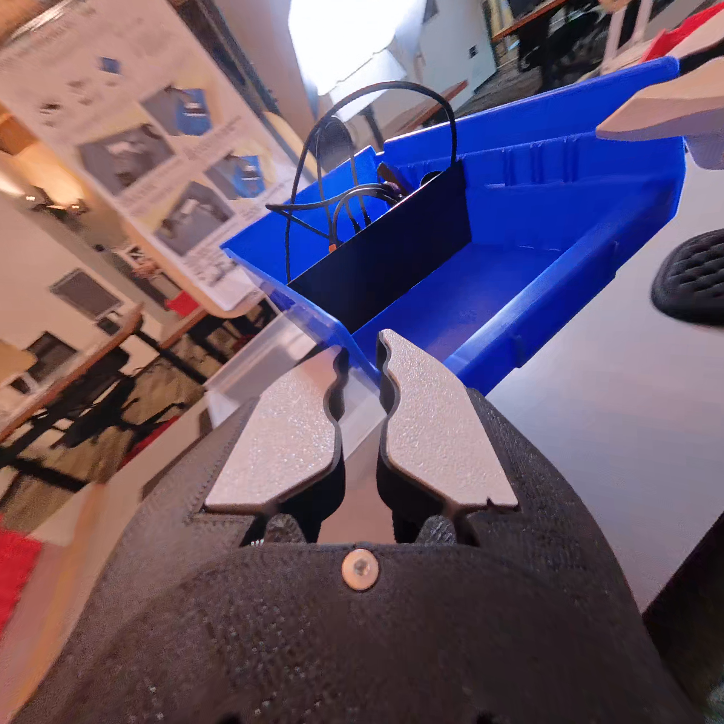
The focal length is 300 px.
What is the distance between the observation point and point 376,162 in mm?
347

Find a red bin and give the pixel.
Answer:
(680, 35)

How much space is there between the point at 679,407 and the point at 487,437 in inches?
11.00

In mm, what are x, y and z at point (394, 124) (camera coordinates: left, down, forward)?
(-235, -1689, 2161)

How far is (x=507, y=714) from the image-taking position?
37 mm

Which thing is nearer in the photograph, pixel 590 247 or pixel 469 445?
pixel 469 445

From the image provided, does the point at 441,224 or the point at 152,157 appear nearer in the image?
the point at 441,224

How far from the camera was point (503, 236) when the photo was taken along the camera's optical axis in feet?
0.87

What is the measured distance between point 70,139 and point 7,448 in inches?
77.15

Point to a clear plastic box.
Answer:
[274, 352]

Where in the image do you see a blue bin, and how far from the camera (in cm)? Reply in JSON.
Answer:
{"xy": [548, 219], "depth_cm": 22.8}

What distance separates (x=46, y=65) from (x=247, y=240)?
450 mm

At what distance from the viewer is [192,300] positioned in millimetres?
1738

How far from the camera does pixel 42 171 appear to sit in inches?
186.59

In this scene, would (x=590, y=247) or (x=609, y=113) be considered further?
(x=609, y=113)

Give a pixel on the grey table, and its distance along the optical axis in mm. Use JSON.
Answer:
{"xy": [587, 451], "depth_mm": 259}

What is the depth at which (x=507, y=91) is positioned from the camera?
407.5cm

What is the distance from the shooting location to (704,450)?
0.22 meters

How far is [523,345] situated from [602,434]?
7.31 inches

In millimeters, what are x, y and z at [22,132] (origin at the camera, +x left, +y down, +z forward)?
(4999, -3384, 4472)

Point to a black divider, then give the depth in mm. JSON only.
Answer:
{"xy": [384, 266], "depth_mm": 259}

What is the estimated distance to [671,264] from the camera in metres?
0.31
